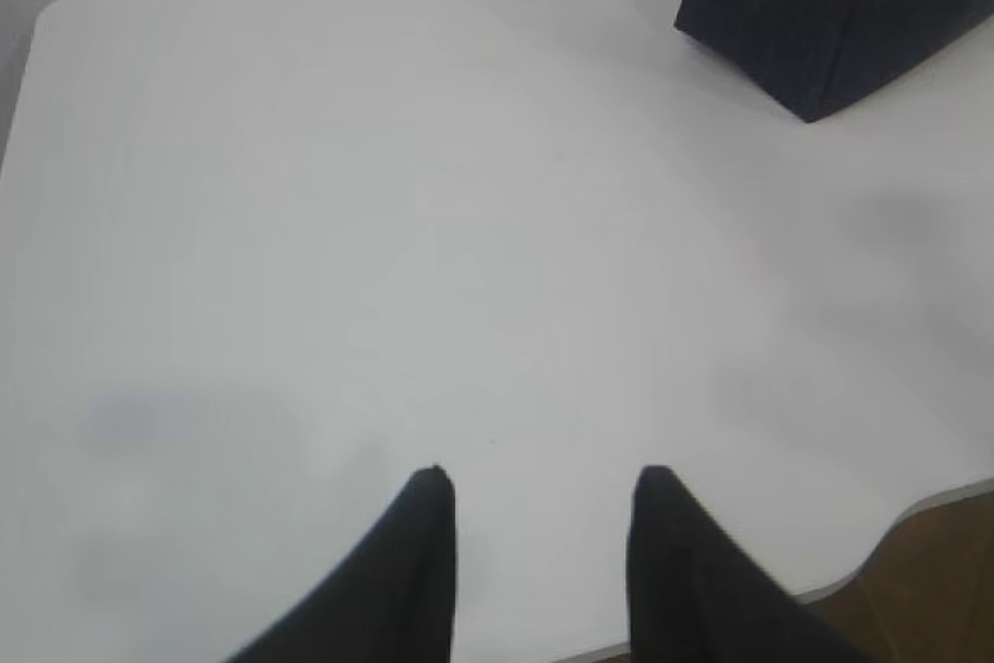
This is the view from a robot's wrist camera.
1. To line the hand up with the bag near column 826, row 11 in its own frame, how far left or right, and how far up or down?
right by 14.0 cm, then up by 6.3 cm
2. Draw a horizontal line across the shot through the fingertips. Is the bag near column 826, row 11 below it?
no
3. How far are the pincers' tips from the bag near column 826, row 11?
36.8 cm
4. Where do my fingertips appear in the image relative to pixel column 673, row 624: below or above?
above
